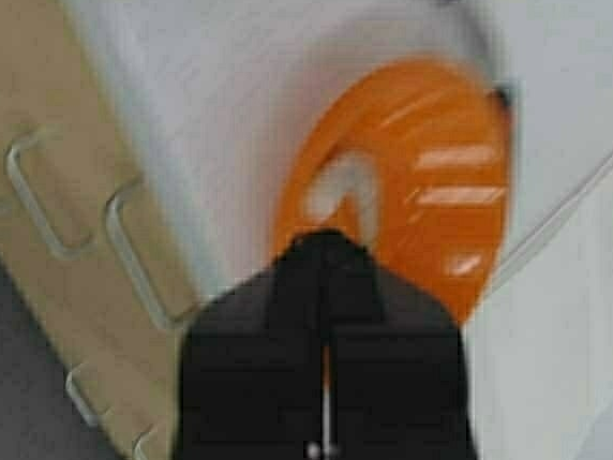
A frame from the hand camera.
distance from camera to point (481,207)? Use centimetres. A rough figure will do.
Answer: 37 centimetres
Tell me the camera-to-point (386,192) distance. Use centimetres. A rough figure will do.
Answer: 36 centimetres
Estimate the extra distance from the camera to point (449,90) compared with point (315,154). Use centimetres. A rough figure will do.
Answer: 5 centimetres
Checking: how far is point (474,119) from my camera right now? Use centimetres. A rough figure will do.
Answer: 35 centimetres
